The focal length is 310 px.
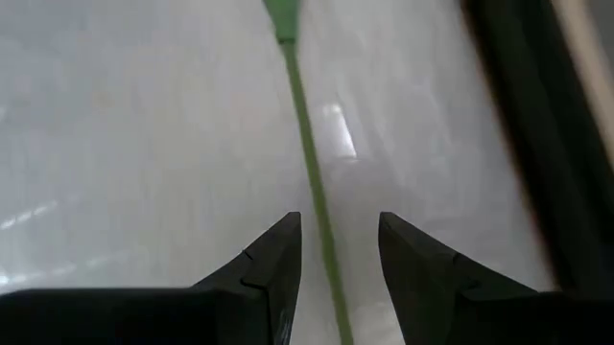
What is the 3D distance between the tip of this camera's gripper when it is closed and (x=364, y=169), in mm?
34

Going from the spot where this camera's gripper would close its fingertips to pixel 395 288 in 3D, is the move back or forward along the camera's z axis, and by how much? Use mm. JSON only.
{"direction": "back", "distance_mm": 21}

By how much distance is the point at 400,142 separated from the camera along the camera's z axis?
13.3 cm

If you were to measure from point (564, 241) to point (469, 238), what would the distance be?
0.118 ft

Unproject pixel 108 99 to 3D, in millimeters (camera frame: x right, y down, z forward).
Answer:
(-95, -35, 143)

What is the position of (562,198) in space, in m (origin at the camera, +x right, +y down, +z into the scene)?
(0.099, 0.010, 0.121)

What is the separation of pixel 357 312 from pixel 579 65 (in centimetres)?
13.2

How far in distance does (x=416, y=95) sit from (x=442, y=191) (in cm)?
4.3

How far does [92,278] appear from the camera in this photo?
0.448 ft

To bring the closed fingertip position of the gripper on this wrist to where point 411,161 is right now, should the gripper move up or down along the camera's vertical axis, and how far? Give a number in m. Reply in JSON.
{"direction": "up", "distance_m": 0.024}

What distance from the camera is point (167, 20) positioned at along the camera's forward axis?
0.144m

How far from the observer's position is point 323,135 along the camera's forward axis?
0.445 feet

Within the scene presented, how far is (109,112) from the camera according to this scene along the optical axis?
142 mm

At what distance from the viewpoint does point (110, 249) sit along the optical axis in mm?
137

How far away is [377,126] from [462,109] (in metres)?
0.037

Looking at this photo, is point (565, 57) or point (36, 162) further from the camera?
point (36, 162)

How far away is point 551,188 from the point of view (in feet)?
0.402

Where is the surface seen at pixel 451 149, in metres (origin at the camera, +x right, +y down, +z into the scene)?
(0.060, -0.010, 0.132)

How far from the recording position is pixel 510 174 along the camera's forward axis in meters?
0.130

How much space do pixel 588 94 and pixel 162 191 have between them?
179 millimetres

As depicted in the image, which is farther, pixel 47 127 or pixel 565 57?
pixel 47 127

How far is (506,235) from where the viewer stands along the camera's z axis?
0.419 ft

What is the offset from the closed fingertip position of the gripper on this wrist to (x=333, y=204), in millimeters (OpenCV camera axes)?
(-1, -5, 24)

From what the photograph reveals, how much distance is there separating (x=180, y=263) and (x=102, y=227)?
0.132 feet
